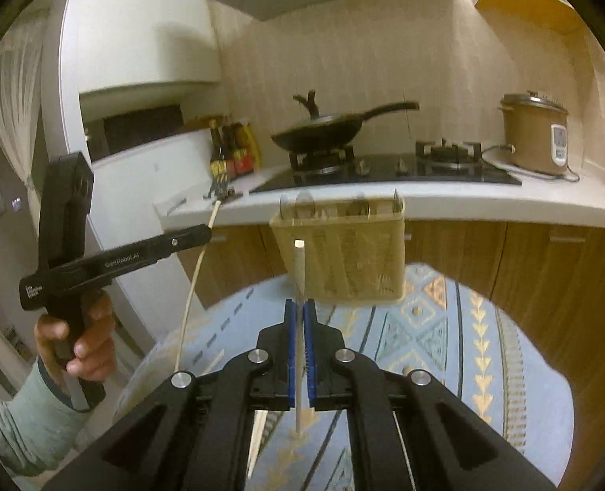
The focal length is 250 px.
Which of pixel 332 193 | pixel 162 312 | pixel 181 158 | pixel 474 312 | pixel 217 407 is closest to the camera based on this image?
pixel 217 407

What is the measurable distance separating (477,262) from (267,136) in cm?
101.0

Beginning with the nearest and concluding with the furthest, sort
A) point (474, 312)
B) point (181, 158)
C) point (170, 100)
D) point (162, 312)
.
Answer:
point (474, 312) → point (162, 312) → point (181, 158) → point (170, 100)

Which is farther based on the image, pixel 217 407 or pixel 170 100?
pixel 170 100

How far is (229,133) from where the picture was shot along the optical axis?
0.932m

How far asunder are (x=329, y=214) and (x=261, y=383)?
12.80 inches

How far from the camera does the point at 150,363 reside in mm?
329

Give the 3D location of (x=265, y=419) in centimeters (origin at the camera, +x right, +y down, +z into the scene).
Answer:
(-4.1, 19.8, 22.6)

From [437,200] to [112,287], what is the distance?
3.149 ft

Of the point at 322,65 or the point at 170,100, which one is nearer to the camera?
the point at 322,65

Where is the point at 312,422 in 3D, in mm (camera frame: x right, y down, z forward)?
(11, 191, 214)

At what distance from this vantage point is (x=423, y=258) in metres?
0.494

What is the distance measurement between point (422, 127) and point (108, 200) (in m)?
1.146

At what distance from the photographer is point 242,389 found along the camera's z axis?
0.203 ft

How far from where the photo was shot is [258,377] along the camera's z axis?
7.1 cm

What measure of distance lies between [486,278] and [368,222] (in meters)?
0.410

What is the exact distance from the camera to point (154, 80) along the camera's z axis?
0.632m

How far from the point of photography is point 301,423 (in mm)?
215

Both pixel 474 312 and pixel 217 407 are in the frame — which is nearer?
pixel 217 407

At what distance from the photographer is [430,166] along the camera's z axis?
1.913 feet

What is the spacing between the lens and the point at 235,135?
94.9 cm

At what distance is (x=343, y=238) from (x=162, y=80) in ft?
3.052

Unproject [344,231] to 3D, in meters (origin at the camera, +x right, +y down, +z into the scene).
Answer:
(0.052, -0.018, 0.305)
